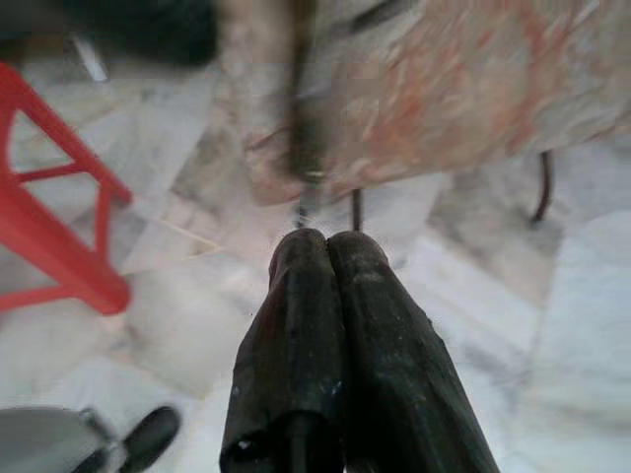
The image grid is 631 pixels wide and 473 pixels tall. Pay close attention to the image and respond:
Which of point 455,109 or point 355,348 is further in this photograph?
point 455,109

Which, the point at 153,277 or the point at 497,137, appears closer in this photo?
the point at 497,137

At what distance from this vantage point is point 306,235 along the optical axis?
0.292 ft

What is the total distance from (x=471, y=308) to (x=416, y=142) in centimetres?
39.4

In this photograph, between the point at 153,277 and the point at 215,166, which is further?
the point at 215,166

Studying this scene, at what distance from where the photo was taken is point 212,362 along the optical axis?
79.4cm

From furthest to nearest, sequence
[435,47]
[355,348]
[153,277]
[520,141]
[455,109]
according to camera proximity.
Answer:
[153,277], [520,141], [455,109], [435,47], [355,348]

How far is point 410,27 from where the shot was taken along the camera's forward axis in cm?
49.7

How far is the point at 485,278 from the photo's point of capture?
0.877 m

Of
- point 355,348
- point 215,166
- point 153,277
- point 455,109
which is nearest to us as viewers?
point 355,348

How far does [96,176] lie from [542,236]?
1023 mm

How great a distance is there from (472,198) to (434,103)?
438mm

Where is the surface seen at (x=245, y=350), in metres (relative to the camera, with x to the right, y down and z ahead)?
(-0.010, 0.018, 0.062)

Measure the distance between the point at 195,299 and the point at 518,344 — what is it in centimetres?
67.6

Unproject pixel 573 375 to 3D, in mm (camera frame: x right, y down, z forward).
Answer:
(520, 282, 789)

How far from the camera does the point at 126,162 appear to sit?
1060mm

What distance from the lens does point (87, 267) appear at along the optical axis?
0.761 metres

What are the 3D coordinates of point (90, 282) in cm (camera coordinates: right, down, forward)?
(-42.3, 9.4, 77.3)

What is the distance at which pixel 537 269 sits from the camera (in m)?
0.886

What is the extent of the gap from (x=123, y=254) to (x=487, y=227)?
2.773 ft

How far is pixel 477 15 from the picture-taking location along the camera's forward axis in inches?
19.87

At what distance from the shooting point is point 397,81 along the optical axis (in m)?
0.559

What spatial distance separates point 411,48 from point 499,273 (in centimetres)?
56.5
